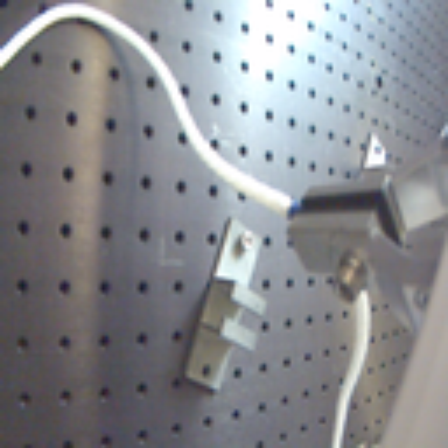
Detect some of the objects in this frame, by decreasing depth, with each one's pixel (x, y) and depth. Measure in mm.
metal bracket: [376, 152], 371 mm
metal bracket: [218, 330], 227 mm
perforated metal panel: [110, 222], 214 mm

